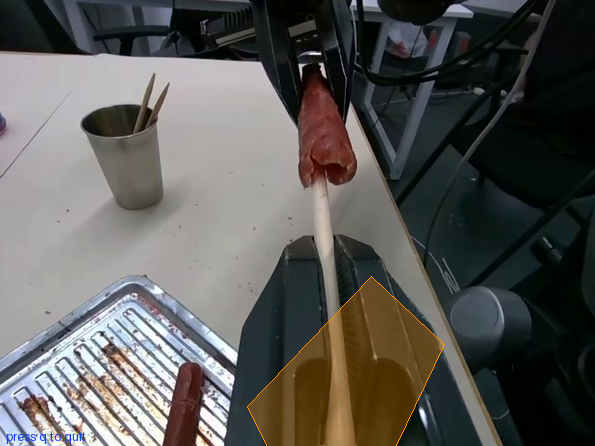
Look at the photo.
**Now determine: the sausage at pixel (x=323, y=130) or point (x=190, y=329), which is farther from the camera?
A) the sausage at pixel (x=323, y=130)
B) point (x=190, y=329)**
B) point (x=190, y=329)

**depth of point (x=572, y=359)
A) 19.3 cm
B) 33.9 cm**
B) 33.9 cm

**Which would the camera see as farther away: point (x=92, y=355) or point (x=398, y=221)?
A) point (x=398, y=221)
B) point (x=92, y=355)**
A) point (x=398, y=221)

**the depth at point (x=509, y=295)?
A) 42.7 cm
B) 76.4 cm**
A) 42.7 cm

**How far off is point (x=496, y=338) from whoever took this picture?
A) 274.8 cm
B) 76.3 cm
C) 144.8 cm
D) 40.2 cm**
D) 40.2 cm

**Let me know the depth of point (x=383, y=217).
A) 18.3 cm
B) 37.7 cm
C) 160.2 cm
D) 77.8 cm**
B) 37.7 cm

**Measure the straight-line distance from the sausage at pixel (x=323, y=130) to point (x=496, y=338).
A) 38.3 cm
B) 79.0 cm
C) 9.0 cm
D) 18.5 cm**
A) 38.3 cm

